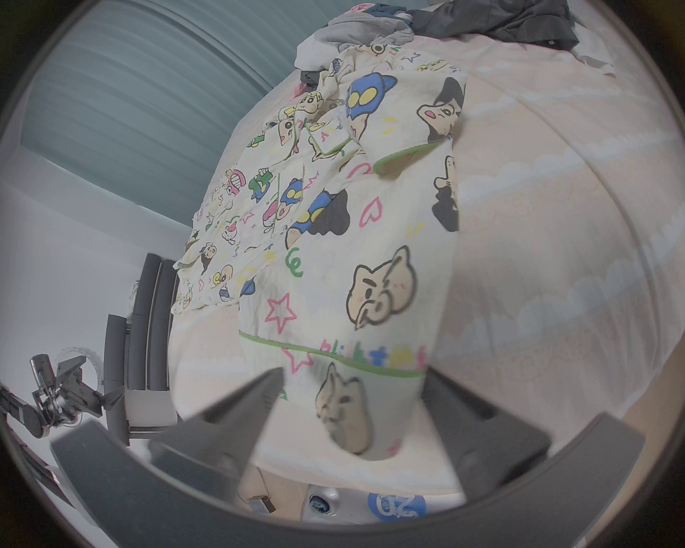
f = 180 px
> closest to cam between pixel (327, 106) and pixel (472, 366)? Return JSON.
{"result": "pixel (472, 366)"}
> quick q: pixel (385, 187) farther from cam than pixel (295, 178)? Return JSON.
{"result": false}
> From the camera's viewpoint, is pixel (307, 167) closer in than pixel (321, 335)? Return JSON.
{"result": false}
